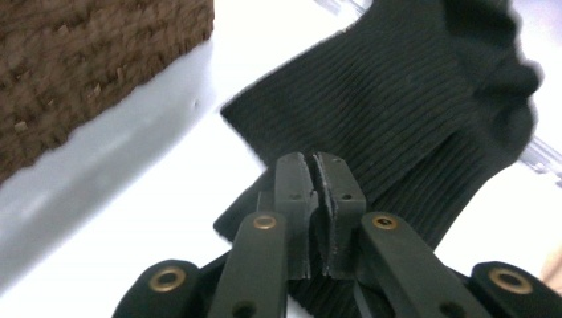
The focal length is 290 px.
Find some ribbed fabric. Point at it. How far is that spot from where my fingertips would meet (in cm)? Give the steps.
Where the fingertips would meet: at (307, 175), depth ≈ 11.2 cm
Ribbed fabric: at (400, 98), depth ≈ 10.8 cm
Ahead = object depth - fingertip depth = 10.8 - 11.2 = -0.4 cm
Right of the fingertips ≈ 3.5 cm
Down from the fingertips ≈ -2.9 cm
Distance = √(ahead² + right² + down²) = √((-0.4)² + 3.5² + (-2.9)²) = 4.6 cm
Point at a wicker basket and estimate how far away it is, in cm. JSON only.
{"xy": [86, 48], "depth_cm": 9.3}
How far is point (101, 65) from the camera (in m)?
0.100
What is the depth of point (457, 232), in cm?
12.4
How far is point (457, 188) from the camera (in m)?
0.099
